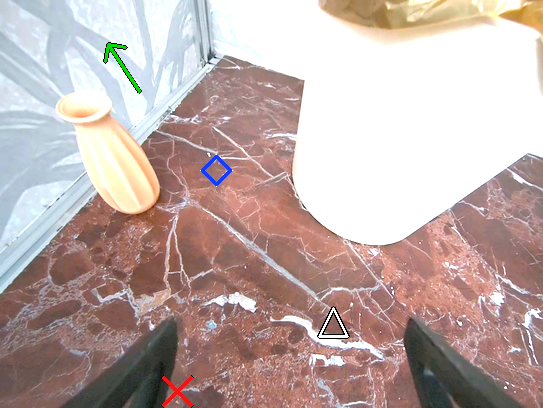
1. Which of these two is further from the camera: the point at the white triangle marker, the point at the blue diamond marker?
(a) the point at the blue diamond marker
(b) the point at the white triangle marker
a
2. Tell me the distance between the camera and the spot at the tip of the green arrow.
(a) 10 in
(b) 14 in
b
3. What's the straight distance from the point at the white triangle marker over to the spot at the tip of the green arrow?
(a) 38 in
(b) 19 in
b
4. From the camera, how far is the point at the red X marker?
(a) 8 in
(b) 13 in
a
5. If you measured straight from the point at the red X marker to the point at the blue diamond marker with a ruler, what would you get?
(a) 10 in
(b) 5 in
a
